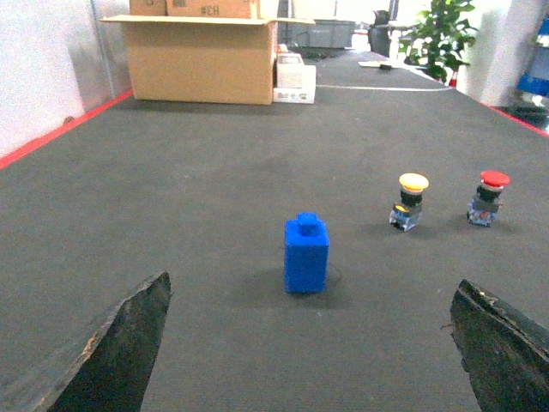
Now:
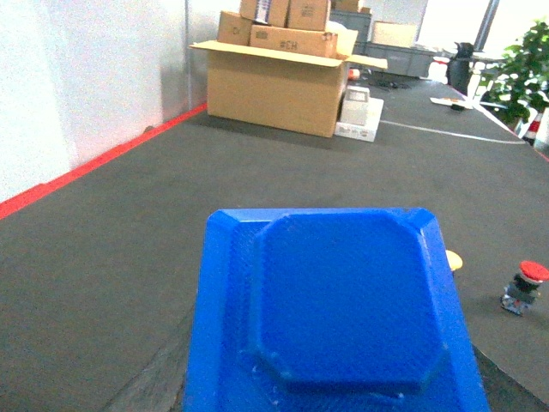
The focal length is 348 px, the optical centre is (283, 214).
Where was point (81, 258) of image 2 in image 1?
[5, 255]
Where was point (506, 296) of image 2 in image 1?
[472, 211]
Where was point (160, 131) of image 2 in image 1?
[83, 120]
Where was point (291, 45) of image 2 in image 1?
[212, 11]
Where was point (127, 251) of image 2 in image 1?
[64, 238]
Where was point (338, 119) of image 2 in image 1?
[275, 85]
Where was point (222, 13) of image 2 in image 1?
out of view
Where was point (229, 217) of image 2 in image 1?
moved
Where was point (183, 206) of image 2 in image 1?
[123, 185]
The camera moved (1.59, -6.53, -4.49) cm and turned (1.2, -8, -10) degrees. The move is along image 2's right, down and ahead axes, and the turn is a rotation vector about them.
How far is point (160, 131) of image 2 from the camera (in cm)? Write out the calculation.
In image 1: (83, 120)
Lens distortion: small
Corrected for the turn = (83, 120) rotated by (-1.2, 8, 10) degrees = (161, 106)
Shift in y = 106 - 131 = -25 px
Pixels from centre = 106 - 214 = -108 px
Depth = (focal length × move down - pixels from centre × move ahead) / shift = (348 × (-6.53) - (-108) × (-4.49)) / (-25) = (-2272.44 - 484.92) / (-25) = -2757.36 / (-25) = 110.3 cm
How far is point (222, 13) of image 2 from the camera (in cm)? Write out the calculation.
In image 1: out of view, so can't triangulate
Depth ≈ 117.2 cm
